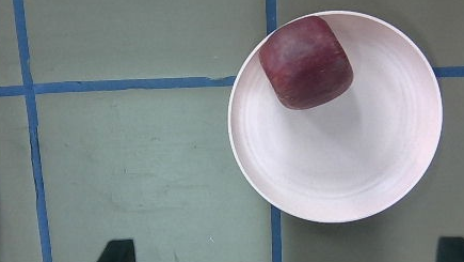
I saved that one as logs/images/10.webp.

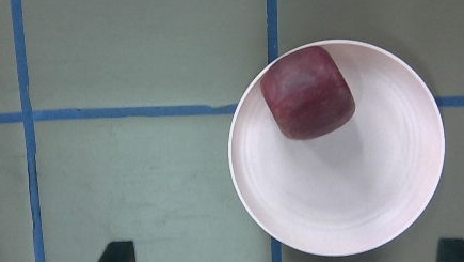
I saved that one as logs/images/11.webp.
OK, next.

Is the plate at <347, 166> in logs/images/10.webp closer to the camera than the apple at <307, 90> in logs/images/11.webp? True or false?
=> false
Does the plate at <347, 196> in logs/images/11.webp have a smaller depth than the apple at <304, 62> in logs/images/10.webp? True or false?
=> false
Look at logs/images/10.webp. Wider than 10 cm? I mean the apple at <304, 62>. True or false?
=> false
